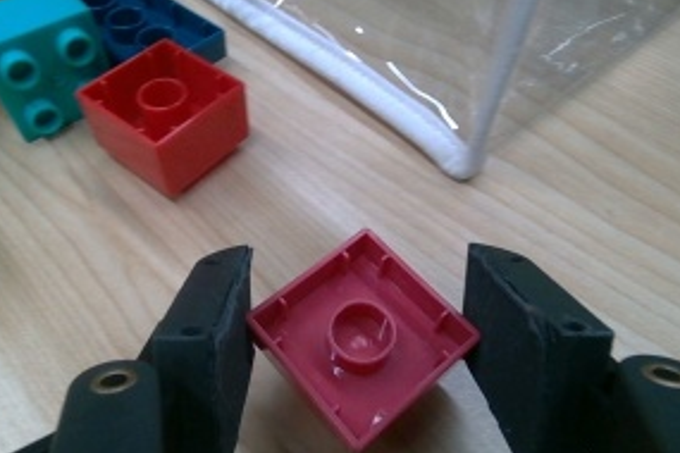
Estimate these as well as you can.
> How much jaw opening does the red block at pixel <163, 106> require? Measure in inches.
around 1.5 inches
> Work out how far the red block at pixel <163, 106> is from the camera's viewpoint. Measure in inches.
around 5.6 inches
